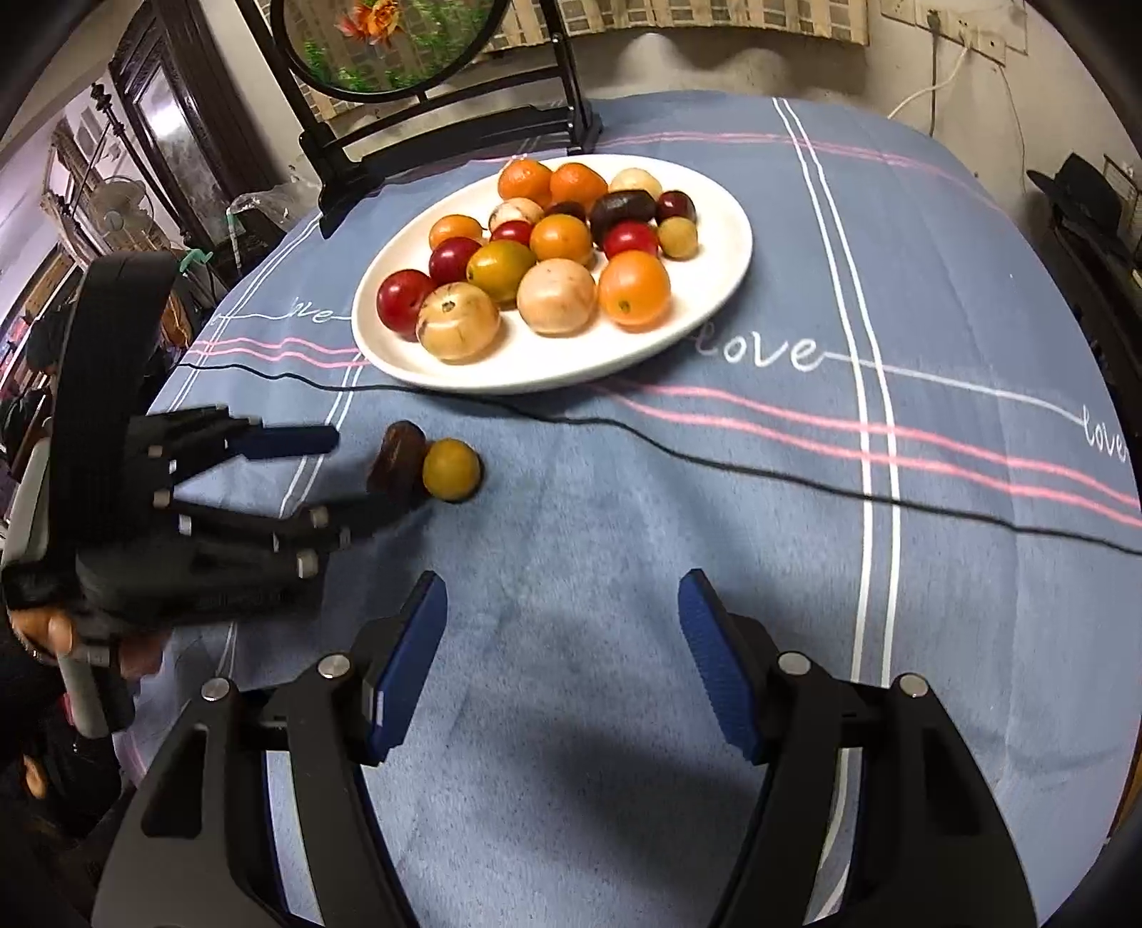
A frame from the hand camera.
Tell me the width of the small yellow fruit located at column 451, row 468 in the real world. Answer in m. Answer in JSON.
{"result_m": 0.03}

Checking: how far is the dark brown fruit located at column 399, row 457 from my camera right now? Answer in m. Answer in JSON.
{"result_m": 0.18}

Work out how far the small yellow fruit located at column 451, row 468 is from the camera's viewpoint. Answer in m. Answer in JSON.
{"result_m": 0.19}

